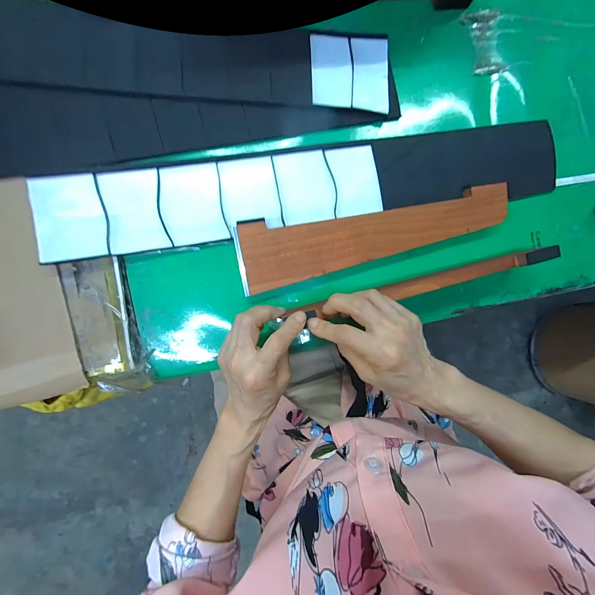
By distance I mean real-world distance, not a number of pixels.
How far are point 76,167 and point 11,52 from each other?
129mm

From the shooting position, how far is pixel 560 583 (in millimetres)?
129

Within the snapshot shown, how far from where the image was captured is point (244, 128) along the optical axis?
334 millimetres

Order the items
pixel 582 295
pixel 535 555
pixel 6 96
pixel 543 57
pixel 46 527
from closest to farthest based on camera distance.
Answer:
pixel 535 555 → pixel 6 96 → pixel 543 57 → pixel 46 527 → pixel 582 295

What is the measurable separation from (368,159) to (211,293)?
0.256 metres

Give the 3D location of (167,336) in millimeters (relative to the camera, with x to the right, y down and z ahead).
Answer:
(-149, 45, 322)

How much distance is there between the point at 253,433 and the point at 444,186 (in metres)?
0.376

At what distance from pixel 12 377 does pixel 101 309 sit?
0.118m

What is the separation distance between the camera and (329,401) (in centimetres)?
37.4

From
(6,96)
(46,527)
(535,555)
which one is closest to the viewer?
(535,555)

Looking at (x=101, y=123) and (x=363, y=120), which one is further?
(x=363, y=120)

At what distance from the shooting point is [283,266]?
323 millimetres

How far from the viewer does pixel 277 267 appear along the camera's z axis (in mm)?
322

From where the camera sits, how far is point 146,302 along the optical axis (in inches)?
12.57

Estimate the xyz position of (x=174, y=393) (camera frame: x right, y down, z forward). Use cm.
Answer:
(-42.8, 33.3, 97.6)

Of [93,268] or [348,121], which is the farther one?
[348,121]

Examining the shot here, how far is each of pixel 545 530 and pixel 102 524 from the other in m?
1.278

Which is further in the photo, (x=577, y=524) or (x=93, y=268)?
(x=93, y=268)

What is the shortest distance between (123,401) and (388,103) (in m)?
1.055

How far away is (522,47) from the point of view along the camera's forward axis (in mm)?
390

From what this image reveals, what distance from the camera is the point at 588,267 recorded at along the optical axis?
40.6 cm

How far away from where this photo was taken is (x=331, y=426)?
312mm

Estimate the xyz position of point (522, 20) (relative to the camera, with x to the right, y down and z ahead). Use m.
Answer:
(0.314, -0.386, 0.390)
